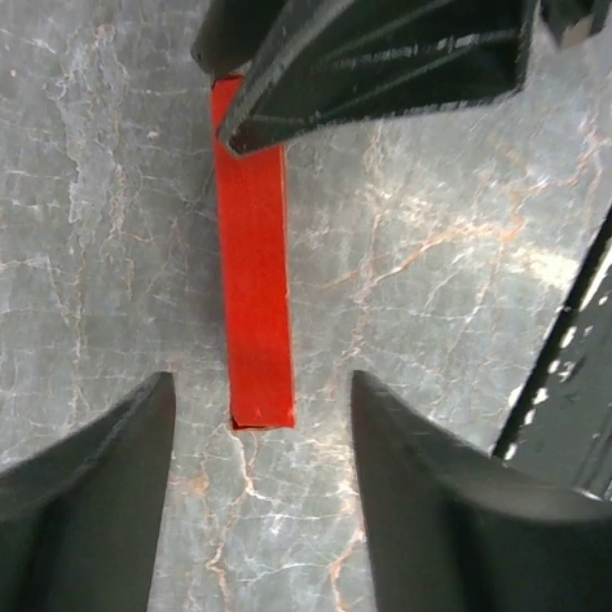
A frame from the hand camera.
What is the separation between the fingertips and the red strip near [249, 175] (inches)?
=> 3.2
